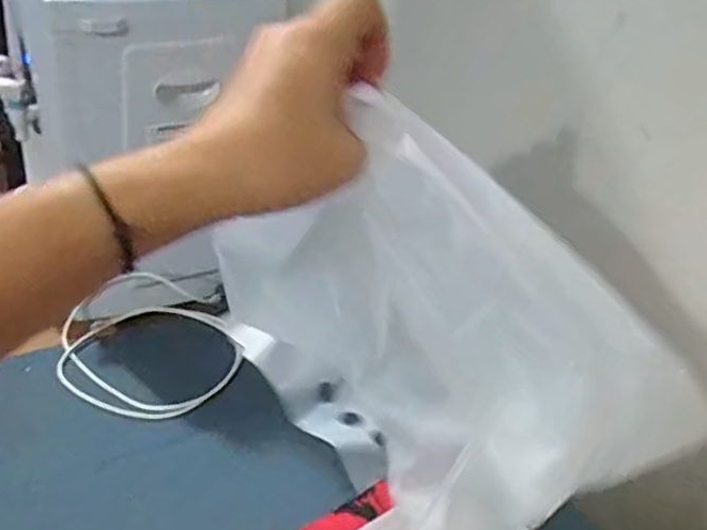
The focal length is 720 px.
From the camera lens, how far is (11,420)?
2.539 feet

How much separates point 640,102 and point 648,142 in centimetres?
3.4

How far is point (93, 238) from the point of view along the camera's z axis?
10.99 inches

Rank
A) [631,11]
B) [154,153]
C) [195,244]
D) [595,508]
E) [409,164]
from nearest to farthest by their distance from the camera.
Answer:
[154,153], [409,164], [631,11], [595,508], [195,244]

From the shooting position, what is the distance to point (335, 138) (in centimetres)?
31.2

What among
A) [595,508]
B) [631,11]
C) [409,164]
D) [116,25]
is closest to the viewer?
[409,164]

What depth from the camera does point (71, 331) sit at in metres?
0.897

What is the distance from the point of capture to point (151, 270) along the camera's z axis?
3.125ft

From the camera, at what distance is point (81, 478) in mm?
746

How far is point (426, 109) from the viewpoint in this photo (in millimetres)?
851

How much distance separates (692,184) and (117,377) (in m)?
0.676

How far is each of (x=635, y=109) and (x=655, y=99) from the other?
2.0 cm

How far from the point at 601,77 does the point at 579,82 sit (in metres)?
0.025

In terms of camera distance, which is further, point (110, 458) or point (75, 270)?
point (110, 458)

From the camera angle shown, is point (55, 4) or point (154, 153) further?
point (55, 4)

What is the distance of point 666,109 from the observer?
60.0cm

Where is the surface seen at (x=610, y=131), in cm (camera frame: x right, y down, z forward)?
(22.0, -11.5, 64.9)

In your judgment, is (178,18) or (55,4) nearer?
(55,4)

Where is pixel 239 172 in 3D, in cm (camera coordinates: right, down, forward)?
(-4.7, -3.7, 29.0)

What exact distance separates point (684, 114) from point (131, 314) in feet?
2.251

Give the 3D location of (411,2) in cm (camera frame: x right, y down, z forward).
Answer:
(6.5, -30.3, 85.3)

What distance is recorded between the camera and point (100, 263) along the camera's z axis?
28.6cm

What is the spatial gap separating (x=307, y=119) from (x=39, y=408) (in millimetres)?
637
